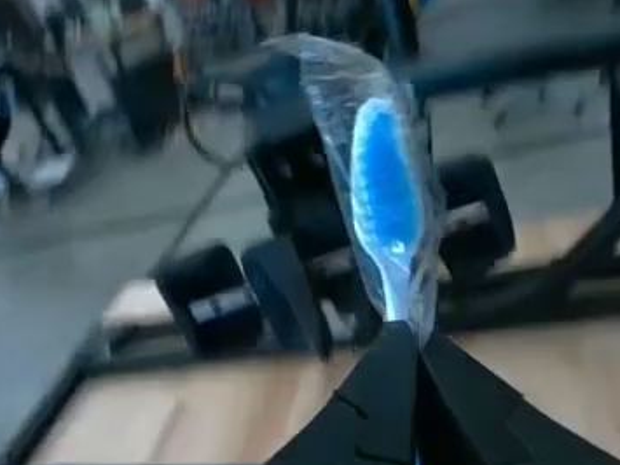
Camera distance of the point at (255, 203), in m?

3.005 meters

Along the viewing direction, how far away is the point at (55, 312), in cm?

270.3 centimeters

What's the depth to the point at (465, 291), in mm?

537 millimeters

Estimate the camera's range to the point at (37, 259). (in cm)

330.6 centimeters

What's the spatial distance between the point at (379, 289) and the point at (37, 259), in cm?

354.7 centimeters

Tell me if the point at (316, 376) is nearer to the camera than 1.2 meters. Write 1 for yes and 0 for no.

1

